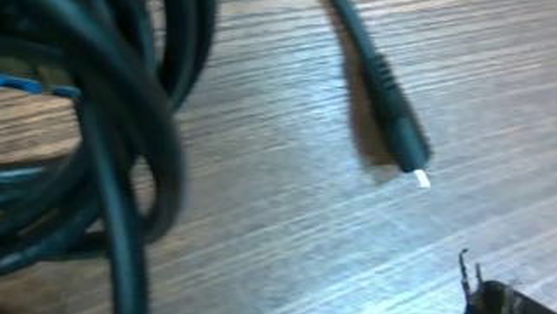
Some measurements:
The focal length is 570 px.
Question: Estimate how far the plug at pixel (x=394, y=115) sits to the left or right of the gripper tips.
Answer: Something like 60 millimeters to the right.

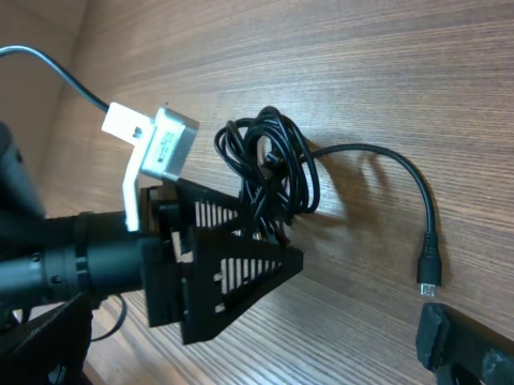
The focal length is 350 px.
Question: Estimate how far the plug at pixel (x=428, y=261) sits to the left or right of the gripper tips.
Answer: Something like 118 millimeters to the right.

